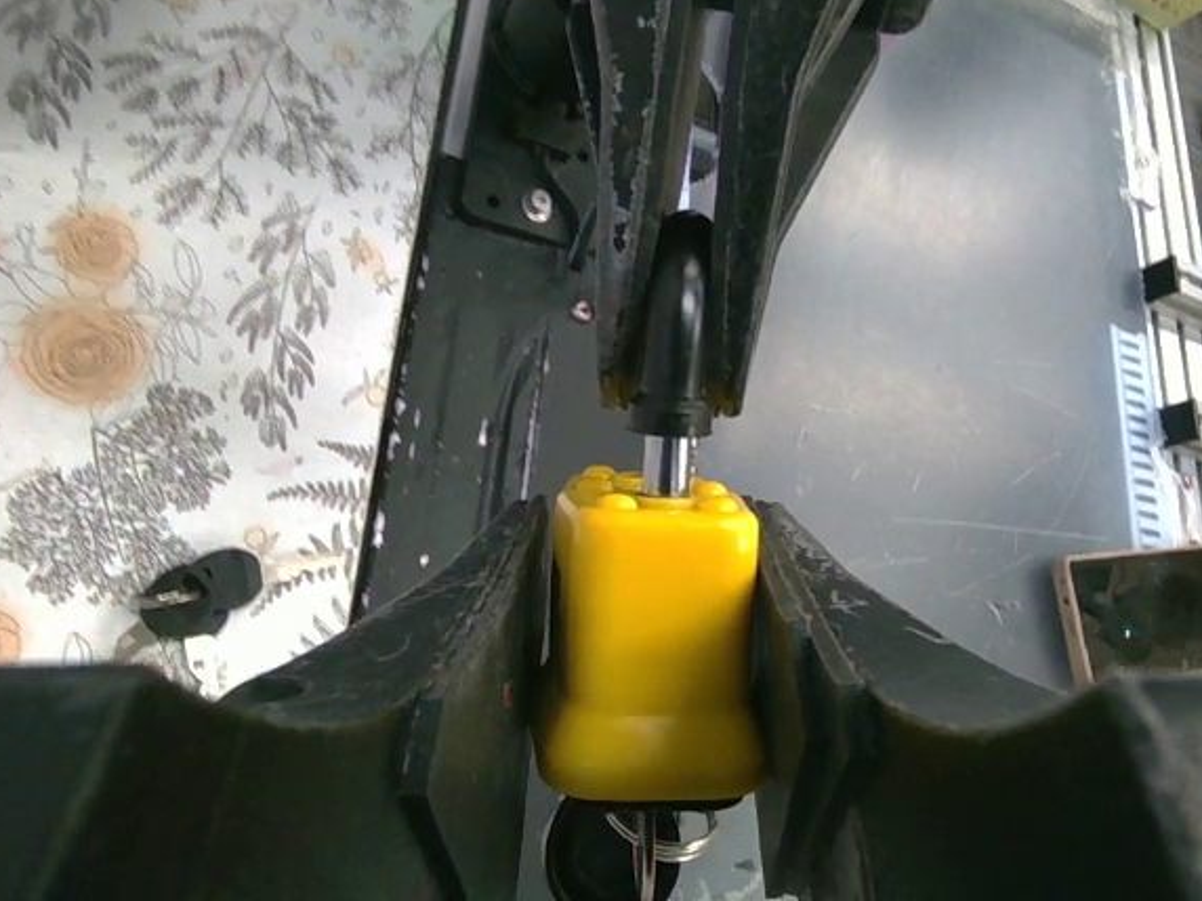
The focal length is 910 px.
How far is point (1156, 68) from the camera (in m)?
0.76
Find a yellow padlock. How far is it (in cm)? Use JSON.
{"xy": [656, 629], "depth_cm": 10.9}
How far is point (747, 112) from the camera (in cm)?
10.6
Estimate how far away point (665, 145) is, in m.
0.11
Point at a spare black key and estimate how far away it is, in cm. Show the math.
Location: (194, 589)
Edge pixels: (189, 562), (218, 632)
Apparent span = sqrt((218 - 189)^2 + (632 - 562)^2) = 76 px
Actual span ≈ 2.7 cm
Depth = focal length * actual span / apparent span = 910 * 2.7 / 76 = 32.3 cm
